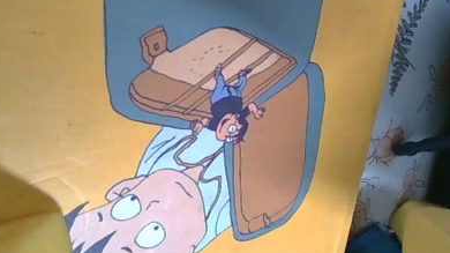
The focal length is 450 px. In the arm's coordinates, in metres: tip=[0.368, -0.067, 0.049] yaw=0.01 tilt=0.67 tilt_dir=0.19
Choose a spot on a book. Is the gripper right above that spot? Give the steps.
Book: pixel (142, 19)
Spot straight below the gripper: (182, 186)
Error right in the image ≈ -0.008 m
Error up in the image ≈ 0.043 m
Image right, in the arm's axes = (cos(yaw), sin(yaw)) = (cos(0.01), sin(0.01)) = (1.000, 0.010)
Image up, in the arm's axes = (-sin(yaw), cos(yaw)) = (-0.010, 1.000)
Move = error right × image right + error up × image up = -0.008 × (1.000, 0.010) + 0.043 × (-0.010, 1.000) = (-0.008, 0.043) m
Target = tip + move = (0.368, -0.067) + (-0.008, 0.043) = (0.360, -0.024) m
Length of the move = √((-0.008)² + 0.043²) = 0.044 m
Lined up (within 0.02 m)? 0.044 ≥ 0.02, so no
